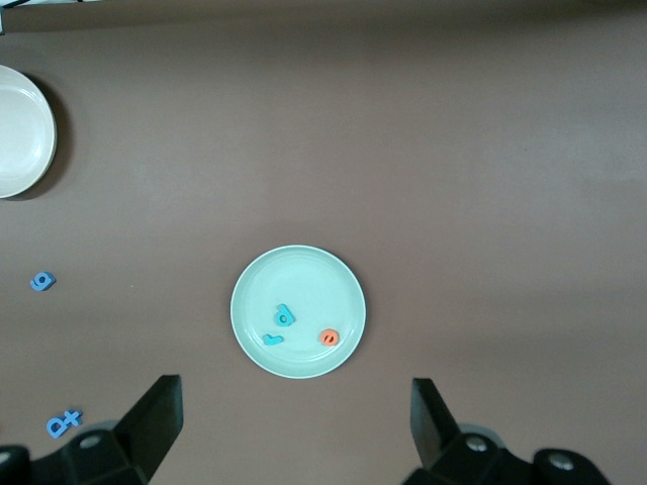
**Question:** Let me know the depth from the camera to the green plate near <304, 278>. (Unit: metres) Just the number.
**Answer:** 0.587

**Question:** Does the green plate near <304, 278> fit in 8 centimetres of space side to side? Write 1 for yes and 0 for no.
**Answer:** 0

